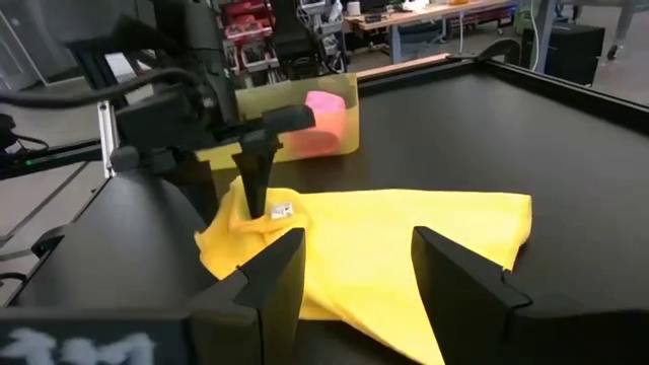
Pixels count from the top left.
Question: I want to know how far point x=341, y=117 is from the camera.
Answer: In this image, the depth of point x=341, y=117 is roughly 437 mm.

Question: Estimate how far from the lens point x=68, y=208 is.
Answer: The range from the camera to point x=68, y=208 is 2256 mm.

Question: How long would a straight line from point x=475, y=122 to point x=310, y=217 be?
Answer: Point x=475, y=122 and point x=310, y=217 sit about 309 mm from each other.

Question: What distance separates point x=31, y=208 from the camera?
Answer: Seen from the camera, point x=31, y=208 lies at a depth of 2349 mm.

